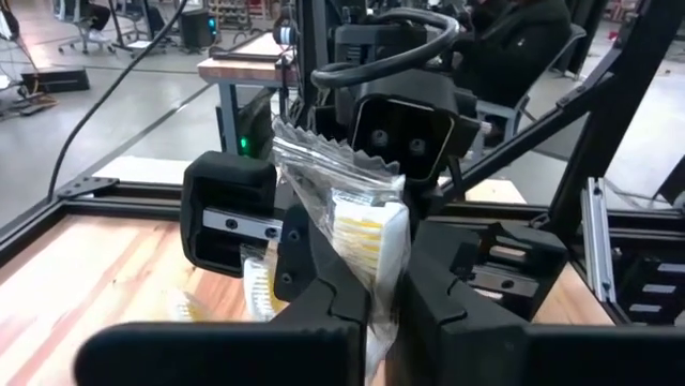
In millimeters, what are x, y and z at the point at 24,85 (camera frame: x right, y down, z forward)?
(-2785, -960, 2982)

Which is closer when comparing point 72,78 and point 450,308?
point 450,308

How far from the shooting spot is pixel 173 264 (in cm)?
43.3

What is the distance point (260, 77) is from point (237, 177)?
1255 mm

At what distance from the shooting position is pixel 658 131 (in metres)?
3.136

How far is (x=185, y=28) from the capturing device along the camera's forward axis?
160.96 inches

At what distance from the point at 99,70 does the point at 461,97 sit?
465.4cm

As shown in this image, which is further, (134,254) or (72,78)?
(72,78)

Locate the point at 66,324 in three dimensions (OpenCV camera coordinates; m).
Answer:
(-0.289, 0.133, 0.356)

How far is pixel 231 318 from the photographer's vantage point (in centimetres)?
36.9

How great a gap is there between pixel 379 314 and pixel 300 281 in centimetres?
8.5

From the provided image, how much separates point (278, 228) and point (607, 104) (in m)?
0.430

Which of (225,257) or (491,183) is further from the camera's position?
(491,183)

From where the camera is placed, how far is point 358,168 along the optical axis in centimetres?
10.3

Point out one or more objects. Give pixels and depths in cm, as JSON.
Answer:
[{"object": "cellophane-wrapped yellow-bristled toothbrush", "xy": [359, 219], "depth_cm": 8.7}]

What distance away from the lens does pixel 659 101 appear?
3860 mm

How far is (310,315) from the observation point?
0.060m

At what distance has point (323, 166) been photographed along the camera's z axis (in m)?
0.104
